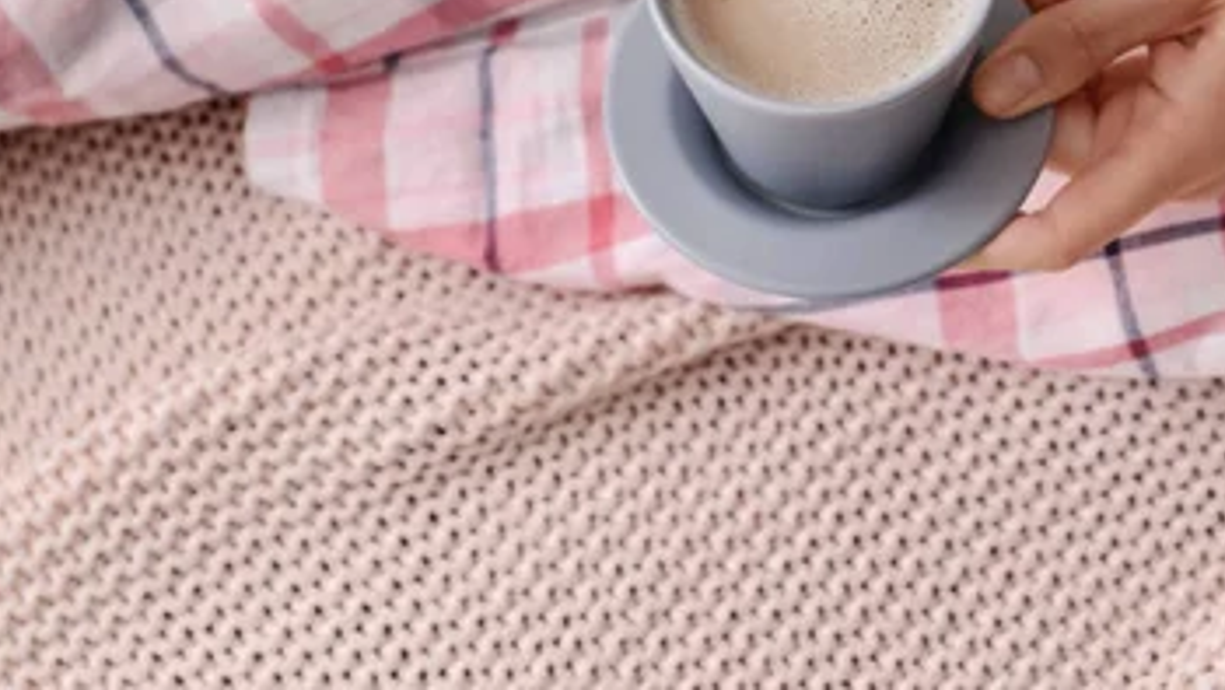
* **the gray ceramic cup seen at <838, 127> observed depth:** 28.0 inches
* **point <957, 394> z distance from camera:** 35.2 inches
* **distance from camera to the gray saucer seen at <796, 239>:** 30.1 inches
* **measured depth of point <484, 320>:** 35.0 inches
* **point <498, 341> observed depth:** 34.7 inches
